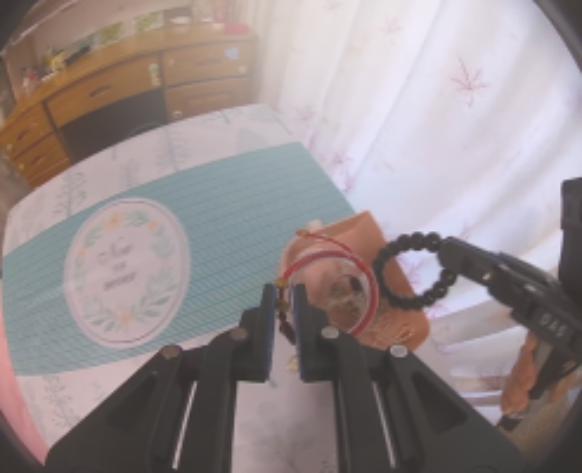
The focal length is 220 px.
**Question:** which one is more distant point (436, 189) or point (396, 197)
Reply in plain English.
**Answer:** Farther: point (396, 197)

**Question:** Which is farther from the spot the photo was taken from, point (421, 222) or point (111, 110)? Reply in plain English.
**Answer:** It's point (111, 110).

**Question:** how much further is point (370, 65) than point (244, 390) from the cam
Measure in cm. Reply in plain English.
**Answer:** Point (370, 65) sits 11.7 cm further back.

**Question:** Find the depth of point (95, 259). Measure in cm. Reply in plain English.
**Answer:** Depth: 21.7 cm.

